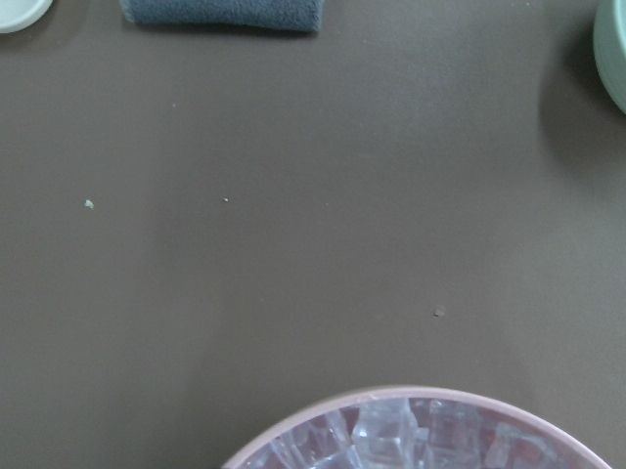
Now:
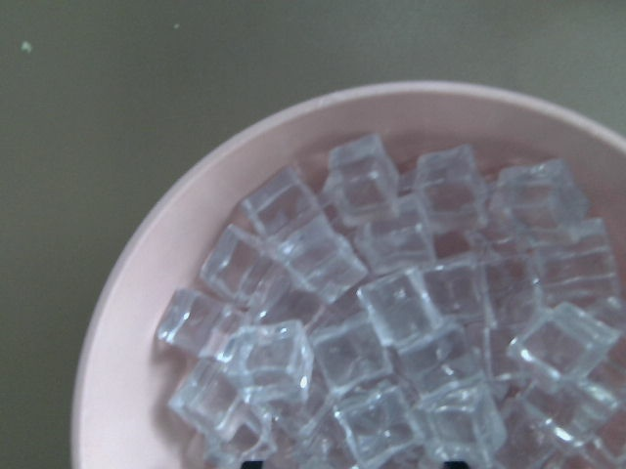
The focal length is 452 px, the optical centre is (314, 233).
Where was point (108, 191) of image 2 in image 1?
[155, 346]
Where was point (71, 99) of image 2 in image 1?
[128, 258]
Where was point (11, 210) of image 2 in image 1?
[67, 354]
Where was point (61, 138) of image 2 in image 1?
[116, 293]
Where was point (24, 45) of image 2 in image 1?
[88, 202]
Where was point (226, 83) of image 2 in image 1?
[267, 258]
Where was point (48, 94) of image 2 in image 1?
[107, 251]
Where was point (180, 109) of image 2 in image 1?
[224, 278]
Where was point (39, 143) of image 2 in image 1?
[96, 295]
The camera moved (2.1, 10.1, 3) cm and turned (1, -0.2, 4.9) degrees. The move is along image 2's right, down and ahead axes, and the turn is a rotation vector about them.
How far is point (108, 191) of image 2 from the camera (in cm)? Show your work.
Match in image 1: (155, 346)
Lens distortion: small
With the camera's turn undone = (155, 346) rotated by (-1, 0.2, -4.9) degrees = (167, 367)
Parallax in y = 367 - 191 = 176 px
Pixels from centre = 367 - 233 = 134 px
Depth = (focal length × move down - pixels from centre × move ahead) / parallax = (452 × 10.1 - 134 × 3) / 176 = (4565.2 - 402) / 176 = 4163.2 / 176 = 23.7 cm
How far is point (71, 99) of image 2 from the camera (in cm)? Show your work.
Match in image 1: (128, 258)
Lens distortion: small
With the camera's turn undone = (128, 258) rotated by (-1, 0.2, -4.9) degrees = (133, 282)
Parallax in y = 282 - 99 = 183 px
Pixels from centre = 282 - 233 = 49 px
Depth = (focal length × move down - pixels from centre × move ahead) / parallax = (452 × 10.1 - 49 × 3) / 183 = (4565.2 - 147) / 183 = 4418.2 / 183 = 24.1 cm
